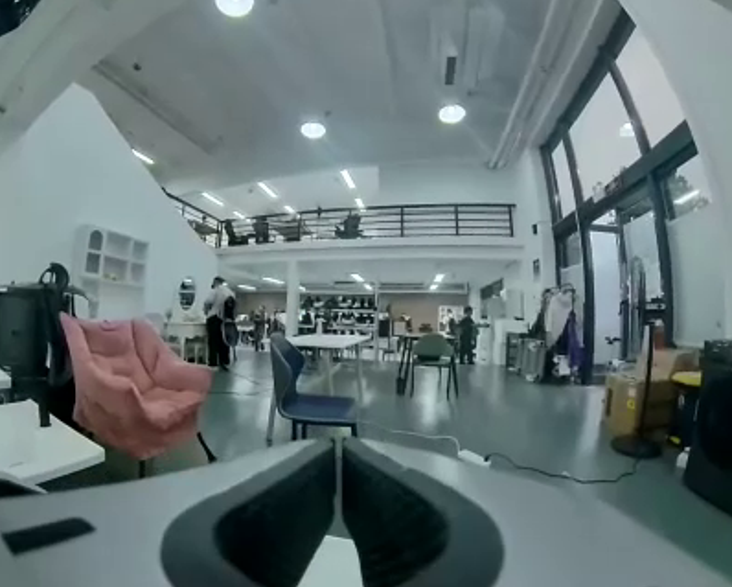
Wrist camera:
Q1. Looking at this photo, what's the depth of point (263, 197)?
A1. 29.1 ft

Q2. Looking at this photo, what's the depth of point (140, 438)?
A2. 3.0 ft

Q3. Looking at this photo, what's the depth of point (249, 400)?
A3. 8.8 ft

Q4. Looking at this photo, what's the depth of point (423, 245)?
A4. 19.6 ft

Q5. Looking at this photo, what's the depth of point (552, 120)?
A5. 13.1 ft

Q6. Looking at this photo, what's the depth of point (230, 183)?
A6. 24.4 ft

